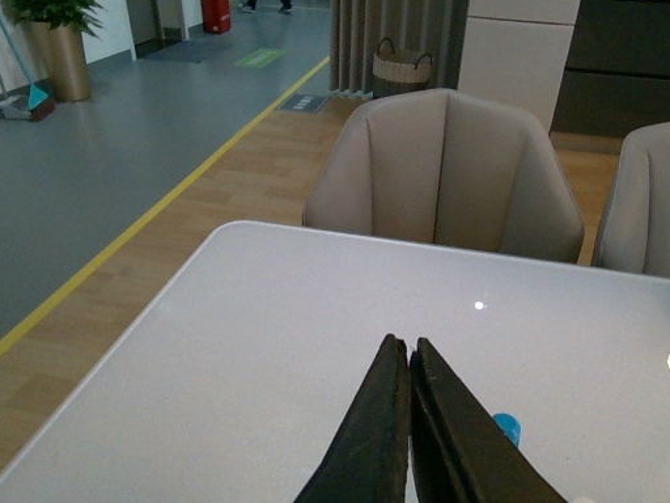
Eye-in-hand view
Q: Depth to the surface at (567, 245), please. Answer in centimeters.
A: 80.2 centimeters
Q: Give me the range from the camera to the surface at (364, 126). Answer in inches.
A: 33.0 inches
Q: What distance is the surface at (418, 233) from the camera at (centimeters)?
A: 89.6 centimeters
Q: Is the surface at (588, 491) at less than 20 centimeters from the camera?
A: Nope
